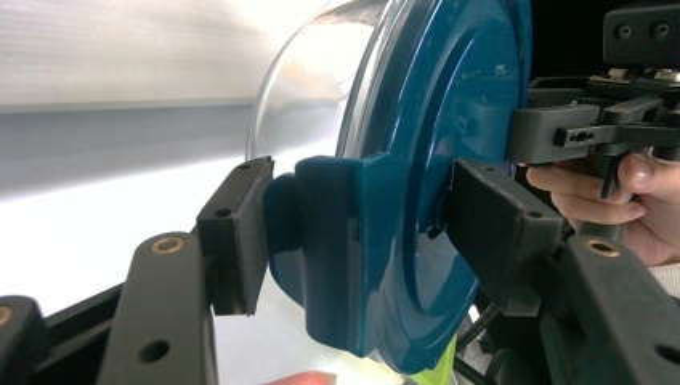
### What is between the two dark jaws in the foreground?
The latch and rim of a teal lid

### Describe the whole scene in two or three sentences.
A clear container with a glossy teal lid is seen close up, tilted on its side, between the dark jaws of a gripper. At the right, a hand holds another dark mechanical device against a black background. The left side is filled by a pale, brightly lit surface, and a bit of bright yellow-green shows near the bottom.

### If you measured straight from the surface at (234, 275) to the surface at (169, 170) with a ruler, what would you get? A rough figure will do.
about 0.19 m

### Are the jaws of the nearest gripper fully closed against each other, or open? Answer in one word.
Open

